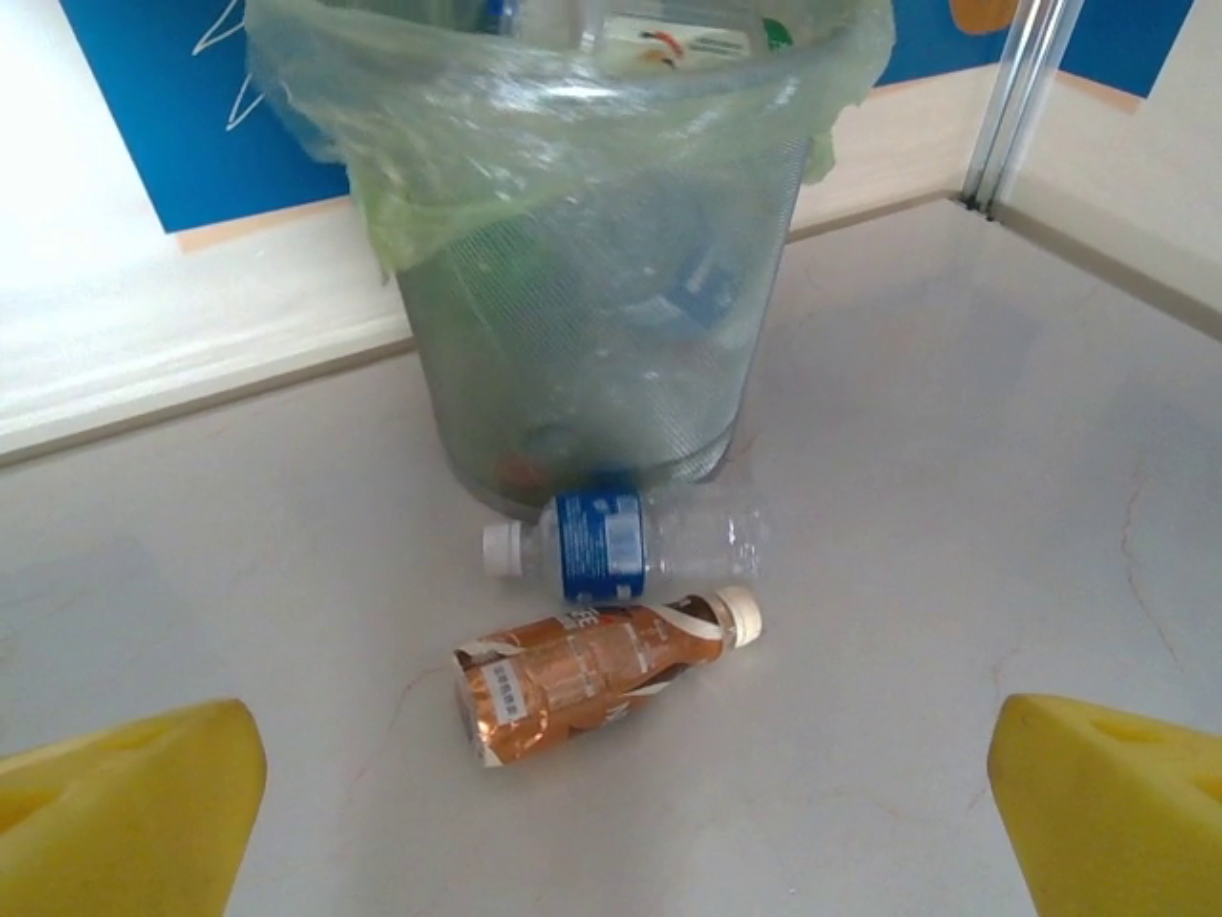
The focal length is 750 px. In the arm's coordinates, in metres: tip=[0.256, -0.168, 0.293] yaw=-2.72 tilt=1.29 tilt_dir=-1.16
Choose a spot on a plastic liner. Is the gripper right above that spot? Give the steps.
Plastic liner: pixel (575, 134)
Going straight down, the gripper lands: below the picture
Offset right in the picture ≈ -0.015 m
Offset up in the picture ≈ 0.260 m
Picture right, in the arm's axes = (cos(yaw), sin(yaw)) = (cos(-2.72), sin(-2.72)) = (-0.912, -0.409)
Picture up, in the arm's axes = (-sin(yaw), cos(yaw)) = (0.409, -0.912)
Move = offset right * picture right + offset up * picture up = -0.015 * (-0.912, -0.409) + 0.260 * (0.409, -0.912) = (0.120, -0.231) m
Target = tip + move = (0.256, -0.168) + (0.120, -0.231) = (0.376, -0.399) m
Distance to move = sqrt(0.120^2 + (-0.231)^2) = 0.260 m
Lined up (within 0.02 m)? 0.260 >= 0.02, so no
